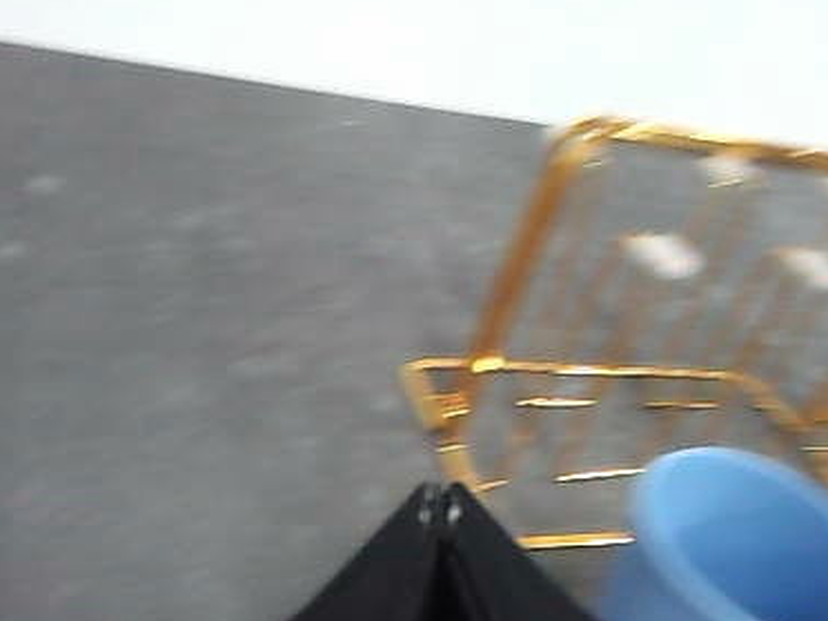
Are my finger tips less than 10 centimetres off from the cup near (751, 588)? Return a boolean.
=> False
